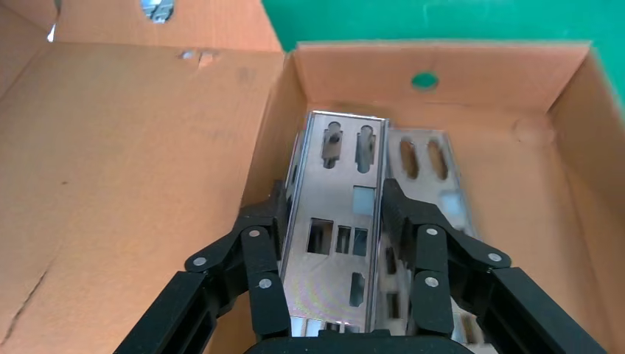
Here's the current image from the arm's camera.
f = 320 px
The spot at pixel (535, 248) lies at roughly 18 centimeters from the camera.
The camera is separated from the spot at pixel (413, 162) by 21 centimeters.
From the viewpoint of this photo, the spot at pixel (15, 299) is 14 centimeters away.
From the camera's viewpoint, the farther of the spot at pixel (561, 92) and the spot at pixel (97, 273) is the spot at pixel (561, 92).
The distance between the camera and the spot at pixel (278, 150) comes out to 20 centimeters.
